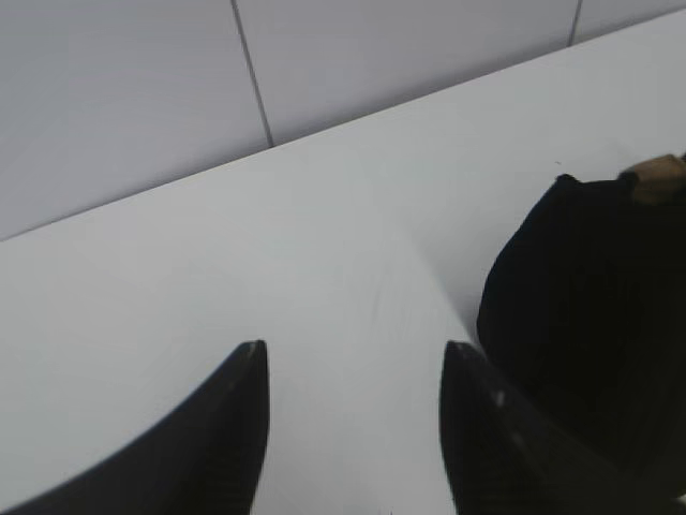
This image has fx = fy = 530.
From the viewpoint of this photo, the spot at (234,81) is 55.2 cm away.
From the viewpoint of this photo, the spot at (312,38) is 55.6 cm away.
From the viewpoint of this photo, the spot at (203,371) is 43.8 cm away.
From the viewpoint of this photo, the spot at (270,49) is 54.5 cm away.
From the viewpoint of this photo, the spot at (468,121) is 60.5 cm away.
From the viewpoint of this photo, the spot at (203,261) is 51.6 cm away.
